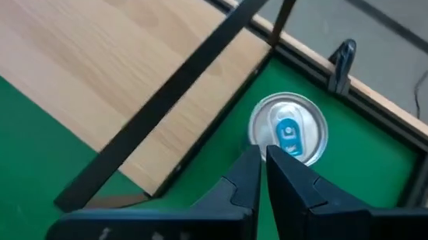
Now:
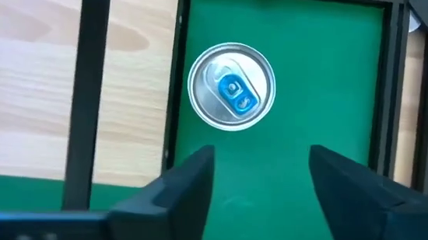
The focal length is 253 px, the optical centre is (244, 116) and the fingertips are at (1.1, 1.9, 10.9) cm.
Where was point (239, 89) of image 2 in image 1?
[293, 135]
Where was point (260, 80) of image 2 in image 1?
[312, 138]
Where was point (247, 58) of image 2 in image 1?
[310, 116]
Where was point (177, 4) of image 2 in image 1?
[259, 60]
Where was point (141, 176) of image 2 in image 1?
[146, 174]
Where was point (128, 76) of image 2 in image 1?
[198, 92]
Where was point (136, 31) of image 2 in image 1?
[219, 60]
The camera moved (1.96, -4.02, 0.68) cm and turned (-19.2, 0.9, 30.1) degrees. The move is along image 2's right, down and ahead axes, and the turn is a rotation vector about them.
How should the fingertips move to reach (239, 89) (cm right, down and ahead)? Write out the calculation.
Match in image 1: (293, 135)
Lens distortion: small
Without the rotation = (293, 135) rotated by (19.2, -0.9, -30.1) degrees = (272, 25)
Parallax in y = 25 - 89 = -64 px
Pixels from centre = 25 - 116 = -91 px
Depth = (focal length × move down - pixels from centre × move ahead) / parallax = (253 × (-4.02) - (-91) × 0.68) / (-64) = (-1017.06 - (-61.88)) / (-64) = -955.18 / (-64) = 14.9 cm
Right of the camera = (x - centre x) × depth / focal length = (239 - 244) × 14.9 / 253 = -0.3 cm
Down from the camera = (y - centre y) × depth / focal length = (89 - 116) × 14.9 / 253 = -1.6 cm
From the fingertips = (right, down, depth) - fingertips = (-0.3, -1.6, 14.9) - (1.1, 1.9, 10.9) = (-1.4, -3.5, 4.0) cm
Would closing now pinch that exact spot? no
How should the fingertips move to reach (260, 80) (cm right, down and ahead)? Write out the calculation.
Match in image 1: (312, 138)
Lens distortion: small
Without the rotation = (312, 138) rotated by (19.2, -0.9, -30.1) degrees = (291, 17)
Parallax in y = 17 - 80 = -63 px
Pixels from centre = 17 - 116 = -99 px
Depth = (focal length × move down - pixels from centre × move ahead) / parallax = (253 × (-4.02) - (-99) × 0.68) / (-63) = (-1017.06 - (-67.32)) / (-63) = -949.74 / (-63) = 15.1 cm
Right of the camera = (x - centre x) × depth / focal length = (260 - 244) × 15.1 / 253 = 1.0 cm
Down from the camera = (y - centre y) × depth / focal length = (80 - 116) × 15.1 / 253 = -2.1 cm
From the fingertips = (right, down, depth) - fingertips = (1.0, -2.1, 15.1) - (1.1, 1.9, 10.9) = (-0.1, -4.0, 4.2) cm
Would closing now pinch that exact spot? no
